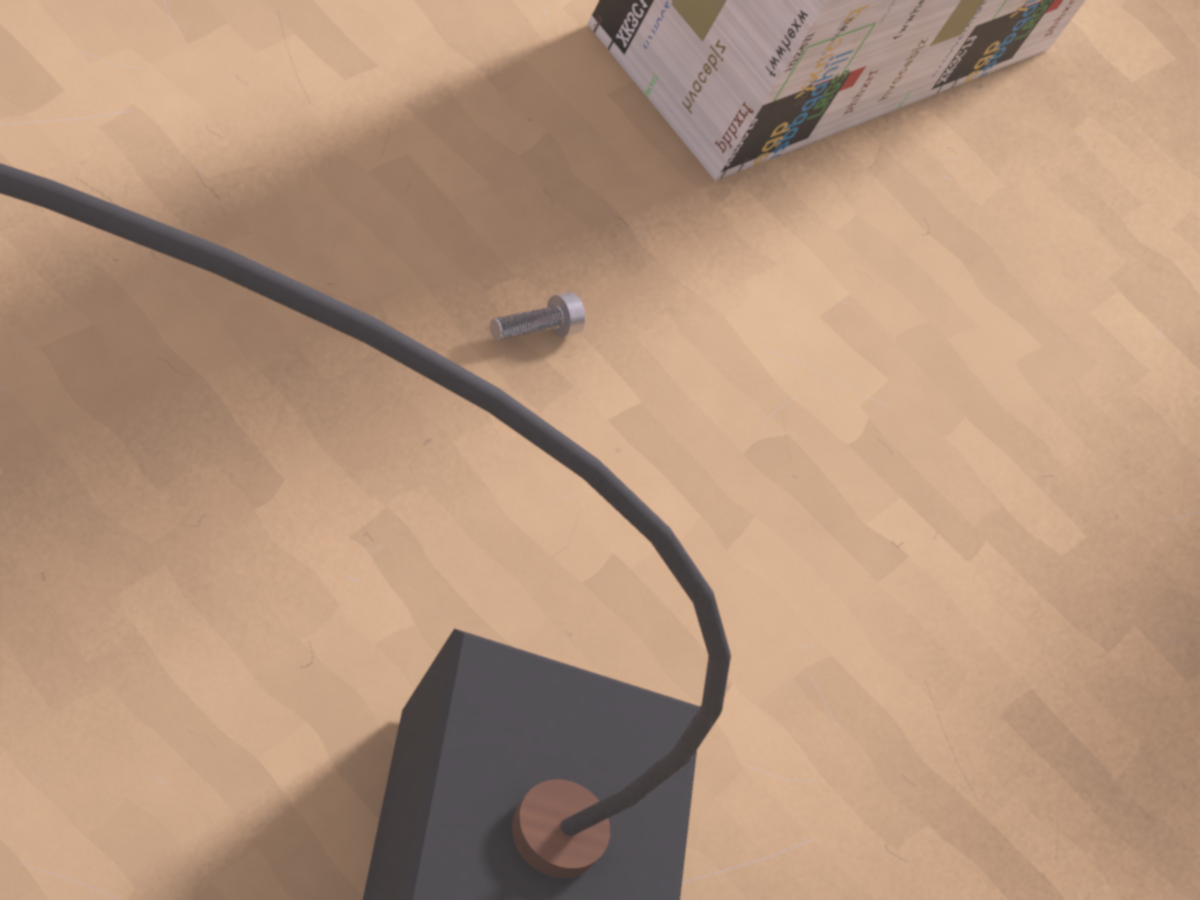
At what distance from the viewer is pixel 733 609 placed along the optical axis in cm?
58.2

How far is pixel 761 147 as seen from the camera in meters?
0.67

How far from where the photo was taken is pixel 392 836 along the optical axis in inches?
19.26

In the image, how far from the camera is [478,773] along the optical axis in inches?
18.86

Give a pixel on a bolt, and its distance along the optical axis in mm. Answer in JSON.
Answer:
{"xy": [553, 317], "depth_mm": 604}

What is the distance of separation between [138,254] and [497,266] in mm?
97

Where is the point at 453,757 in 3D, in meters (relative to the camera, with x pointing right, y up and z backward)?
(-0.030, -0.064, -0.479)

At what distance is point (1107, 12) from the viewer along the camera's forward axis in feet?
2.57

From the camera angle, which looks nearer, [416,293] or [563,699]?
[563,699]

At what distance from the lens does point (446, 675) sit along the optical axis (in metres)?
0.49

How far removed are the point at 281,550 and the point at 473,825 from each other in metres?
0.10

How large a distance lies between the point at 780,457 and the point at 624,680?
90 millimetres

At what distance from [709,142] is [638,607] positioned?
0.16m

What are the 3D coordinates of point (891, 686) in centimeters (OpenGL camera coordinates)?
(7.4, -6.0, -58.7)

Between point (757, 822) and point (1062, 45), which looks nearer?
point (757, 822)

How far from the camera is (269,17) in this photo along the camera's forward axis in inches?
25.13

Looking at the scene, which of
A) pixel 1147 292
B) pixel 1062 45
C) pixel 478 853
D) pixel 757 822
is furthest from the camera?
pixel 1062 45

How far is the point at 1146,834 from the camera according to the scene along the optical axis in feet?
1.94
